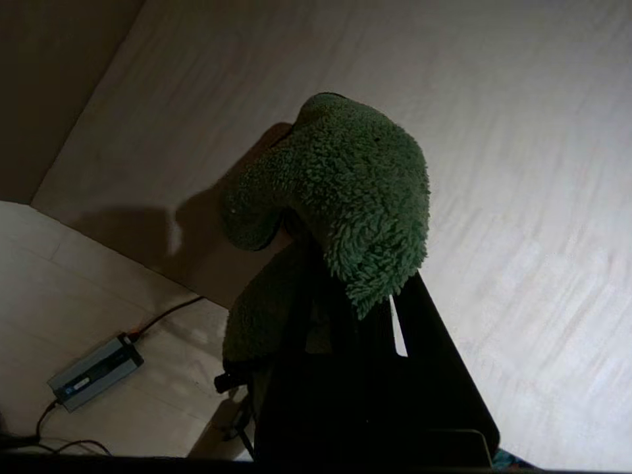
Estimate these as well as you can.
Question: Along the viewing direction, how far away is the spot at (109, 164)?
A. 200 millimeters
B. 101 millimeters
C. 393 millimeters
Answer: C

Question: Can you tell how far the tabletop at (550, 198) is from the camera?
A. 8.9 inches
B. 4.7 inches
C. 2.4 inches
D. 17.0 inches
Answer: D

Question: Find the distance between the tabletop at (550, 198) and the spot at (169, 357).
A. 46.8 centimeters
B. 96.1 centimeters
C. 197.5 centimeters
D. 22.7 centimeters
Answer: B

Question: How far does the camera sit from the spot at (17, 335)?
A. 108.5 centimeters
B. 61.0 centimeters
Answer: A

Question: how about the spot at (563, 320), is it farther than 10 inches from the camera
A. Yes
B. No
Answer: A

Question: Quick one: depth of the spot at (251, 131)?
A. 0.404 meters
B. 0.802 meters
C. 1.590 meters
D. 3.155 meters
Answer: A

